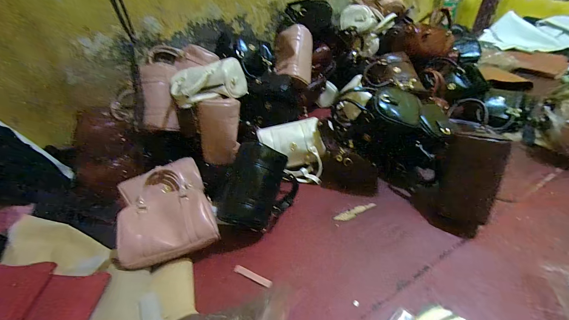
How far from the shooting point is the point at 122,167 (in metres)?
0.926

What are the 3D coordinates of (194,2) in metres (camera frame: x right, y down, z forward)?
(-0.366, -0.638, 1.051)

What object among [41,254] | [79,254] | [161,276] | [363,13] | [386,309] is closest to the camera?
[386,309]

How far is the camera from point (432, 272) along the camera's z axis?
2.040 feet

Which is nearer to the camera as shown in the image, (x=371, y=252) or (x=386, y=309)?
(x=386, y=309)

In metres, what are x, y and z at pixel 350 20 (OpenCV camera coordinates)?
(0.320, -0.680, 1.263)

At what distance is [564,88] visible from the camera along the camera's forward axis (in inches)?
42.26

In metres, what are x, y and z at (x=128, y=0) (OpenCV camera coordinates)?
(-0.548, -0.560, 0.912)

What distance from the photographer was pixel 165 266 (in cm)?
64.6

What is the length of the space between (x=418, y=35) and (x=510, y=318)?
109.8 cm

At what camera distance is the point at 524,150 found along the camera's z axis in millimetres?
1005

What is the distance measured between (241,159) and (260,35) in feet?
2.548

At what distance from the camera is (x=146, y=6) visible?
0.957m

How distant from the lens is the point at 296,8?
1.166m

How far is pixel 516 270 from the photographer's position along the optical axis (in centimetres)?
62.7

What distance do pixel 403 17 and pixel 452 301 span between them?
1.298 m

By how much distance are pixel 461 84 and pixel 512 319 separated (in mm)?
932

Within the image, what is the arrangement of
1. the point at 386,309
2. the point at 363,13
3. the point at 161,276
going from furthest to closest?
the point at 363,13 > the point at 161,276 > the point at 386,309

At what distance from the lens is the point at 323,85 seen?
1.286 m

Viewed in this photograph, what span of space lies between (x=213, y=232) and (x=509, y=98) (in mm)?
1293

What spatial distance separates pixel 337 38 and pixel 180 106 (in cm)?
82.3

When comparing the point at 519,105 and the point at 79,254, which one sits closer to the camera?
the point at 79,254

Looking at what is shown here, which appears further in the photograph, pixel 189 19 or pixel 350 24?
pixel 350 24
